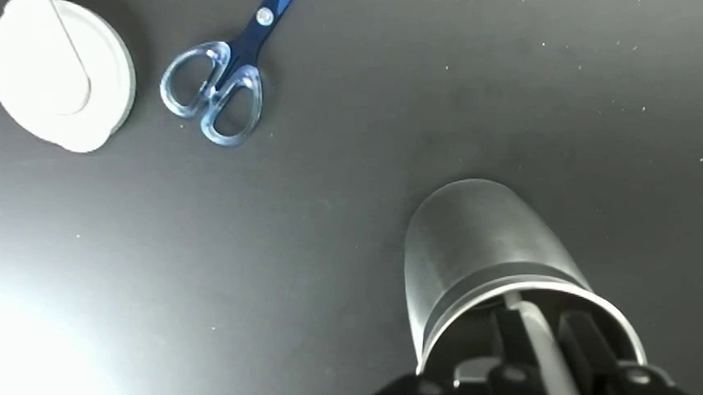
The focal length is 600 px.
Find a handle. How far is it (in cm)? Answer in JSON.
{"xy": [213, 51], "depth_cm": 38.6}
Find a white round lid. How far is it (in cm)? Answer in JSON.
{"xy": [60, 68], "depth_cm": 37.7}
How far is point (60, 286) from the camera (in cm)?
43.4
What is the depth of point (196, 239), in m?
0.427
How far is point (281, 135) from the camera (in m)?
0.407
